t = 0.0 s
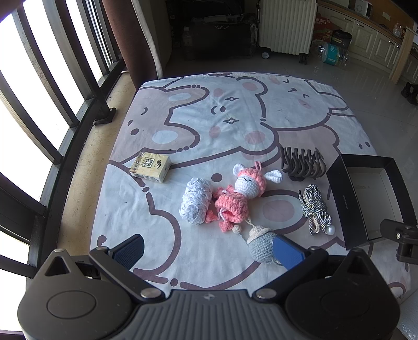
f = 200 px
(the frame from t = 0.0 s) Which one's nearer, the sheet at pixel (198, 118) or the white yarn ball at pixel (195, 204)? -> The white yarn ball.
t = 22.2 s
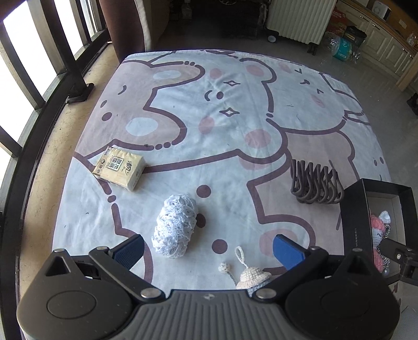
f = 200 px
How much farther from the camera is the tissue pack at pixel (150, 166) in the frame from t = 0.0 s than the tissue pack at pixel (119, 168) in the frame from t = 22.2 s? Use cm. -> 10.9cm.
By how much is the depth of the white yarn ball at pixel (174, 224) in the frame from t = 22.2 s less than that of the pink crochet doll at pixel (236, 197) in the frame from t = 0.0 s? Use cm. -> 7.8cm.
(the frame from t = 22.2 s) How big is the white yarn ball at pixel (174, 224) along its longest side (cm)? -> 8.4cm.
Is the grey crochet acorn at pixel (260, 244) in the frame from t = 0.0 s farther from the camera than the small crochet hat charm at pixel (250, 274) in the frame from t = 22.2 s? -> Yes.
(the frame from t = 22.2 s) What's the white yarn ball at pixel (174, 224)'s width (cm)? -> 5.1cm.
